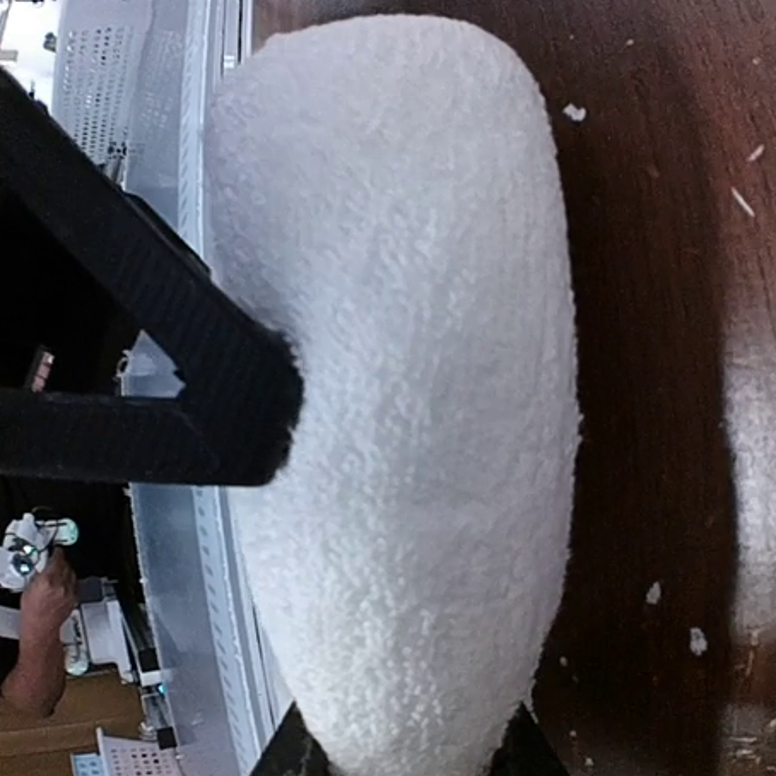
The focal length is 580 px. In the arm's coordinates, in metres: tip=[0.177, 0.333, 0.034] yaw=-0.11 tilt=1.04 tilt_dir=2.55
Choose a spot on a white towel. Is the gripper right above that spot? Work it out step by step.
White towel: at (385, 200)
Going straight down, the gripper lands at: (503, 668)
Error right in the picture ≈ 0.023 m, after correcting for the viewing angle (in raw pixels, the point is left of the landing spot)
Error up in the picture ≈ 0.076 m
Picture right, in the arm's axes = (cos(yaw), sin(yaw)) = (cos(-0.11), sin(-0.11)) = (0.994, -0.110)
Picture up, in the arm's axes = (-sin(yaw), cos(yaw)) = (0.110, 0.994)
Move = error right * picture right + error up * picture up = 0.023 * (0.994, -0.110) + 0.076 * (0.110, 0.994) = (0.031, 0.073) m
Target = tip + move = (0.177, 0.333) + (0.031, 0.073) = (0.208, 0.406) m
Distance to move = sqrt(0.031^2 + 0.073^2) = 0.079 m
Lined up (within 0.02 m)? 0.079 >= 0.02, so no
